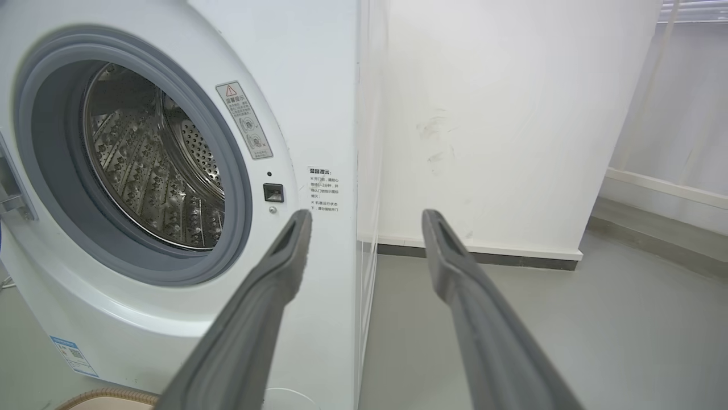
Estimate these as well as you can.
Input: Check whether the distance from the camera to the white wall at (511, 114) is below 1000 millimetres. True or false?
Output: true
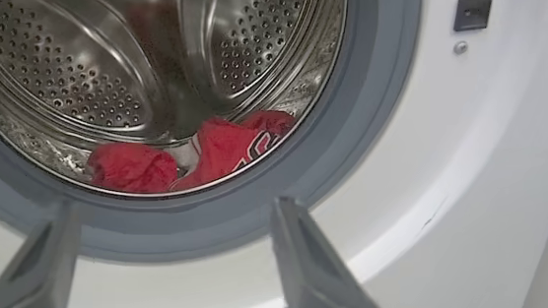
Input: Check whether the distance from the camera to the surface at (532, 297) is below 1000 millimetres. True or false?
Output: true
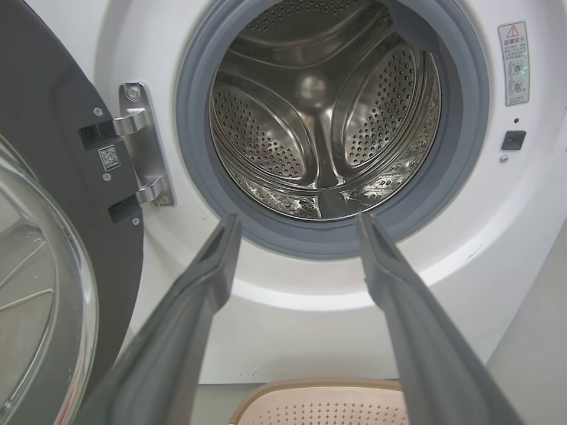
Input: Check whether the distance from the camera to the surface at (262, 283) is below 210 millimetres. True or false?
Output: false
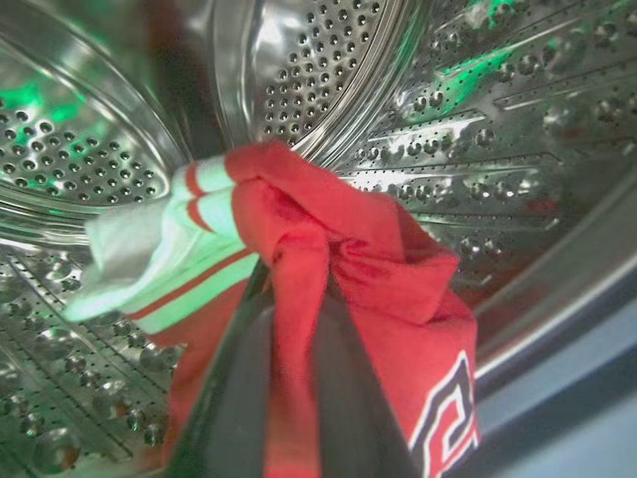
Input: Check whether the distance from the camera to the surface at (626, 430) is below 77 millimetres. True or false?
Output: false
